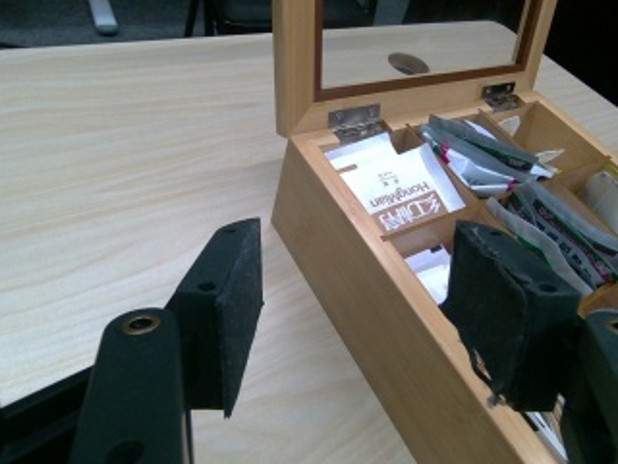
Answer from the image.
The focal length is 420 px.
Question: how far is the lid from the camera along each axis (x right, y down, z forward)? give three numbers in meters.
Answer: (0.007, -0.094, 0.248)

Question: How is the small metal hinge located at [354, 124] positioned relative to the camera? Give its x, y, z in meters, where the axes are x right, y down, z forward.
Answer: (0.019, -0.065, 0.252)

